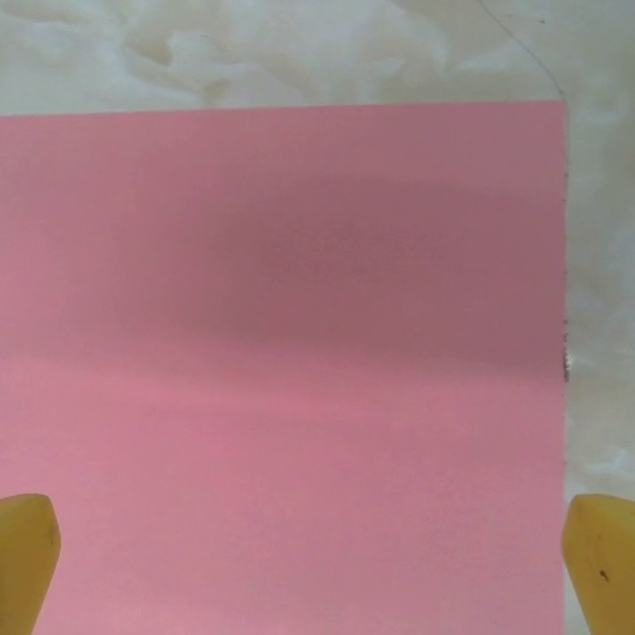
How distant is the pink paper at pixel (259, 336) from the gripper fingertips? It measures 6.8 cm.
